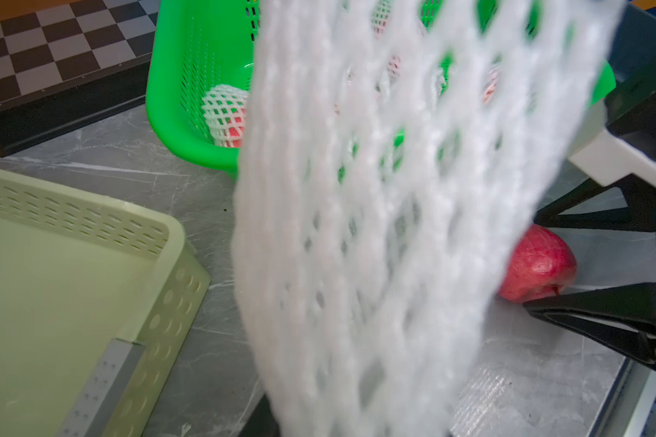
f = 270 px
In the end effector frame, the vertical misalignment between the approach axis and the checkerboard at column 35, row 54 is 4.4 in up.
Of the bare red apple at column 543, row 264 and the green basket at column 209, row 20, the one closer to the gripper's fingertips is the bare red apple.
Aligning the TCP with the checkerboard requires a shift to the left.
